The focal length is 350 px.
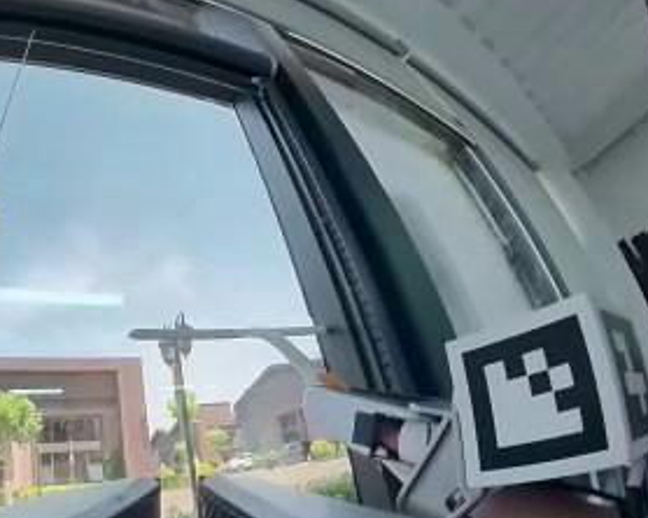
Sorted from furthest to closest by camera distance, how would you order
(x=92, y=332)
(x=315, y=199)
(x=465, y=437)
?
(x=315, y=199) → (x=92, y=332) → (x=465, y=437)

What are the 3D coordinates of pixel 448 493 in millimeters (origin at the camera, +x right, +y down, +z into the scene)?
(65, 102, 150)

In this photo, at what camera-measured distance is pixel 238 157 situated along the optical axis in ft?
1.915

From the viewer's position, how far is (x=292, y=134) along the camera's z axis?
56.0cm

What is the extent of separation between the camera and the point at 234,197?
1.706ft

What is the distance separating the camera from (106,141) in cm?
41.8

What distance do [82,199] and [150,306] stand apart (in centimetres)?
16.2

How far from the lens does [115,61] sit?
453 millimetres

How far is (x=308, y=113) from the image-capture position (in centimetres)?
59.3

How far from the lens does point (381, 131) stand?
166.4 cm

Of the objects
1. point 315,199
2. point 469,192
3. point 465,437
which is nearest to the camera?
point 465,437

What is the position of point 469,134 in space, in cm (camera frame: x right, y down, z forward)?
(55.8, -45.9, 137.7)

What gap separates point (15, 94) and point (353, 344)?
1.887ft

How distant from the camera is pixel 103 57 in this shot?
1.435ft

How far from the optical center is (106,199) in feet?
1.213

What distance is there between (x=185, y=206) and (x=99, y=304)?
195 millimetres

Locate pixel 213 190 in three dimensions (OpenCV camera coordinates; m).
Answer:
(-0.155, -0.104, 0.500)

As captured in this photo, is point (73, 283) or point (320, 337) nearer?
point (73, 283)

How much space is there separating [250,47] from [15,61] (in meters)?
0.434

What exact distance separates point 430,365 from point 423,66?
5.370 feet

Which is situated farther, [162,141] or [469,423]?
[162,141]

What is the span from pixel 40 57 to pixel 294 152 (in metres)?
0.418

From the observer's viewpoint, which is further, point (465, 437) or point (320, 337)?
point (320, 337)
